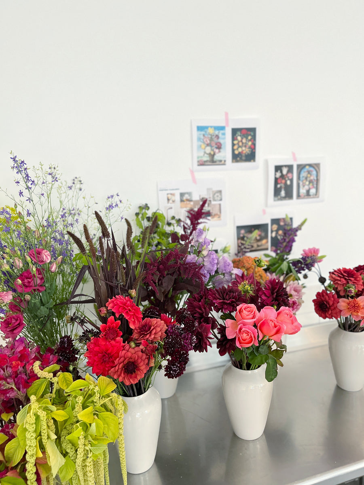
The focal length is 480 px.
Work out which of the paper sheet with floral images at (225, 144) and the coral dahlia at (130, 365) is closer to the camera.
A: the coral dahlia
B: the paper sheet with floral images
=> A
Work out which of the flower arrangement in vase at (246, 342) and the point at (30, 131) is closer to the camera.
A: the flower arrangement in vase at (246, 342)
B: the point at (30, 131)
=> A
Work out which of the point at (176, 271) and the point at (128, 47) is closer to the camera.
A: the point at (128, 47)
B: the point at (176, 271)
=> B
